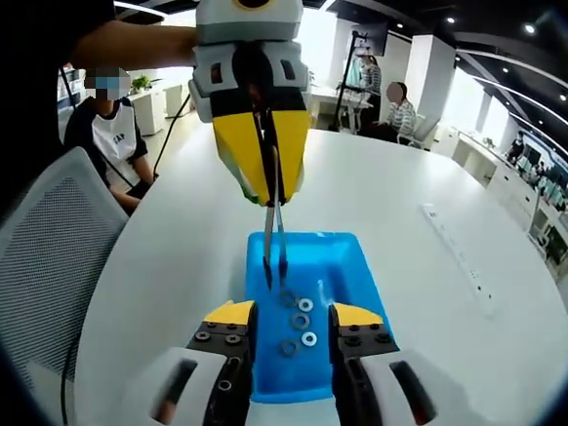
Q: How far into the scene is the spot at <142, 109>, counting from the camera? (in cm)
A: The spot at <142, 109> sits about 230.3 cm away.
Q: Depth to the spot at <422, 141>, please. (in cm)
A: Somewhere near 173.8 cm.
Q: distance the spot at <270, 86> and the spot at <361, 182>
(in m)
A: roughly 0.380 m
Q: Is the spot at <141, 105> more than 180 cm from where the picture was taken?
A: Yep.
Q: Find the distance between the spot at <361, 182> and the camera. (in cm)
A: Roughly 43.7 cm.
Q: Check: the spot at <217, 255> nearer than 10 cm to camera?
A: Nope.
